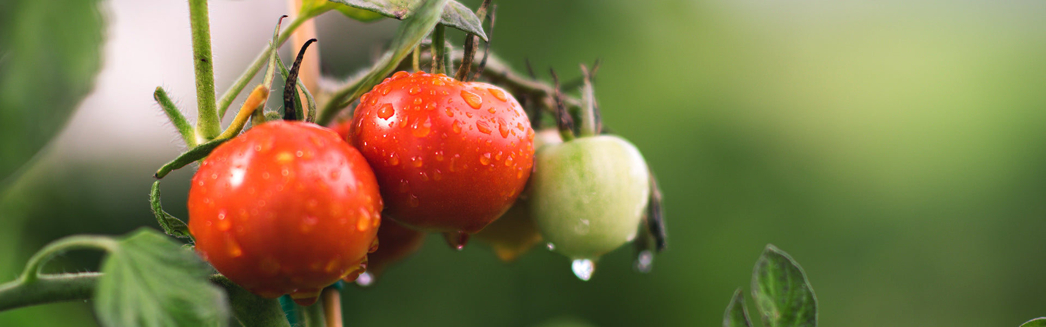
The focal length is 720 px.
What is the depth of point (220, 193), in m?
0.163
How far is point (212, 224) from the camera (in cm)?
16.4
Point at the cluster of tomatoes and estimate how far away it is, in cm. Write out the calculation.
Position in the image: (408, 188)
Edges: (188, 206), (643, 165)
Size in the image = sqrt((643 - 188)^2 + (206 - 165)^2) = 457 px
Real size: about 12.0 cm
Depth = focal length * real size / size in the image = 720 * 12.0 / 457 = 18.9 cm
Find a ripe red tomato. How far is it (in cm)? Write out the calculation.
Position in the image: (285, 209)
Edges: (188, 209), (379, 211)
Size in the image = sqrt((379 - 188)^2 + (211 - 209)^2) = 191 px
Real size: about 4.3 cm
Depth = focal length * real size / size in the image = 720 * 4.3 / 191 = 16.2 cm
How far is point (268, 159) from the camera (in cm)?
16.3
